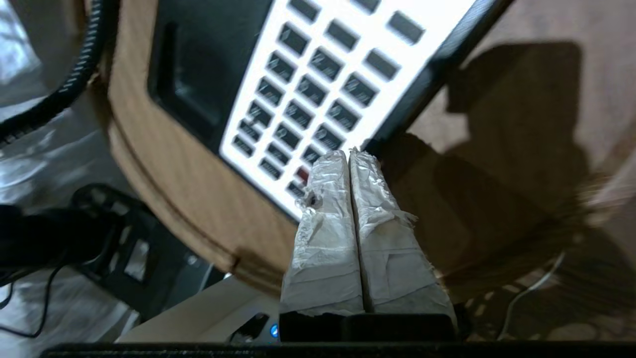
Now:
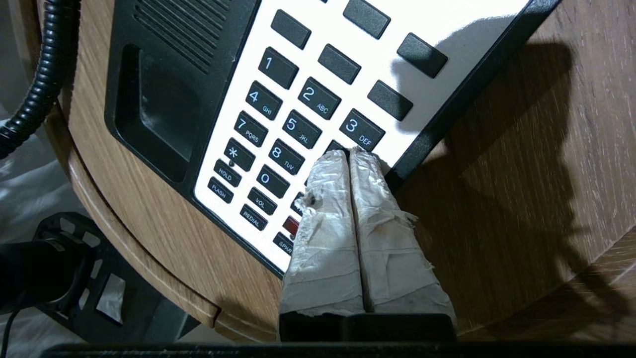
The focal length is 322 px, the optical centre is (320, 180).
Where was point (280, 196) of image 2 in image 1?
[294, 148]
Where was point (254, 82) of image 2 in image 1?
[274, 51]
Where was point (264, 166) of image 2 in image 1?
[281, 122]
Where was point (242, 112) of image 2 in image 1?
[264, 77]
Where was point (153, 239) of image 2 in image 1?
[182, 197]
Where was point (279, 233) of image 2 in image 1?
[293, 181]
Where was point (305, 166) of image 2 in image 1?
[315, 121]
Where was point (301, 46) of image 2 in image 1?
[313, 21]
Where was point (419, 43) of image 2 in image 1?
[404, 18]
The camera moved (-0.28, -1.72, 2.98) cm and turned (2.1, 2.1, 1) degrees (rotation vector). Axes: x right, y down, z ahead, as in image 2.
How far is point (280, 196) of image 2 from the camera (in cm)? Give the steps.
In image 1: (294, 148)
Lens distortion: small
With the camera's turn undone = (294, 148) rotated by (-2.1, -2.1, -1) degrees = (282, 160)
Parallax in y = 160 − 196 = -36 px
Pixels from centre = 160 − 180 = -20 px
Depth = (focal length × move down − pixels from centre × move ahead) ÷ parallax = (322 × (-1.72) − (-20) × 2.98) ÷ (-36) = (-553.84 − (-59.6)) ÷ (-36) = -494.24 ÷ (-36) = 13.7 cm
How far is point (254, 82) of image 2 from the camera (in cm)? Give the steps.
In image 1: (274, 51)
Lens distortion: small
With the camera's turn undone = (274, 51) rotated by (-2.1, -2.1, -1) degrees = (260, 65)
Parallax in y = 65 − 82 = -17 px
Pixels from centre = 65 − 180 = -115 px
Depth = (focal length × move down − pixels from centre × move ahead) ÷ parallax = (322 × (-1.72) − (-115) × 2.98) ÷ (-17) = (-553.84 − (-342.7)) ÷ (-17) = -211.14 ÷ (-17) = 12.4 cm
